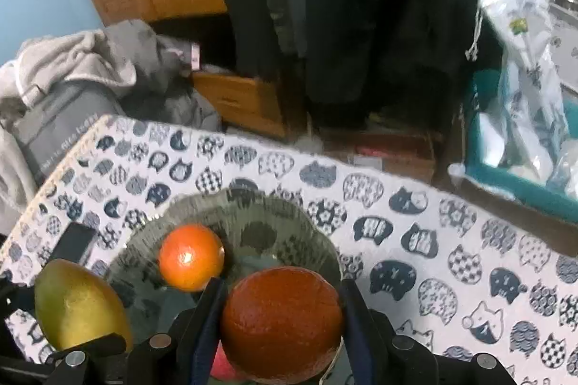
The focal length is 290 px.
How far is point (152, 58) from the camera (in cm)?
64.0
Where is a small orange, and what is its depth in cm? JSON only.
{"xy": [191, 256], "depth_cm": 25.5}
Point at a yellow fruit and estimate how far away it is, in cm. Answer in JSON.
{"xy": [77, 308], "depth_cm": 13.8}
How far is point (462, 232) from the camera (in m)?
0.24
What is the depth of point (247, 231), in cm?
31.6
